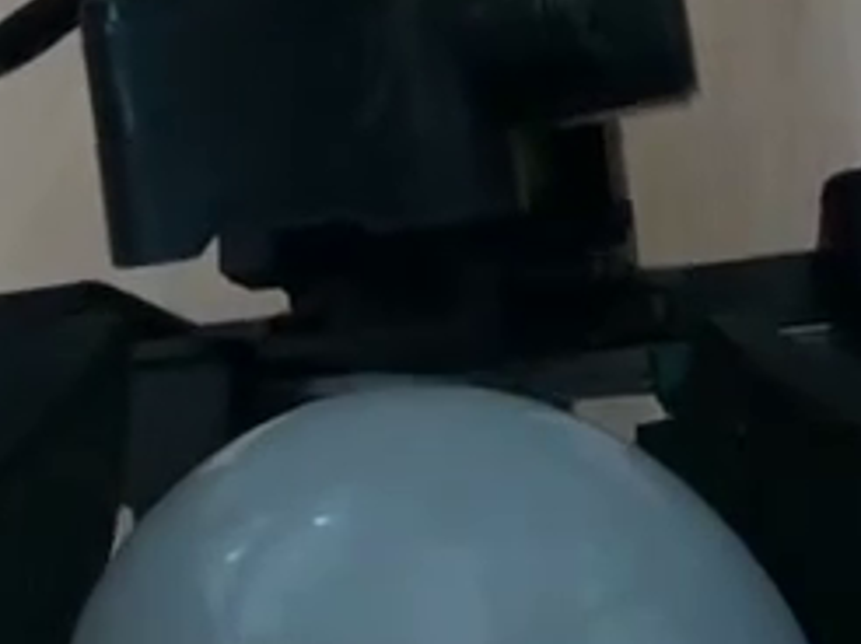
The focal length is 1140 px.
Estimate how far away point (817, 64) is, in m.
0.25
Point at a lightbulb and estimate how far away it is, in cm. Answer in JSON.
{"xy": [425, 600], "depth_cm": 7.1}
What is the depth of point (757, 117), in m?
0.25
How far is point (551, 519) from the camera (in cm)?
7.5
